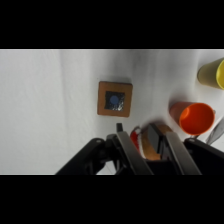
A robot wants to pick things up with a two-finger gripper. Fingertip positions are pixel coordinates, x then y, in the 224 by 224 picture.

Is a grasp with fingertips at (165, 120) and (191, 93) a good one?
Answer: No

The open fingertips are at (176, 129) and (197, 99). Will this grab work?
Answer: Yes

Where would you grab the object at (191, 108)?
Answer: [[180, 131], [199, 100]]

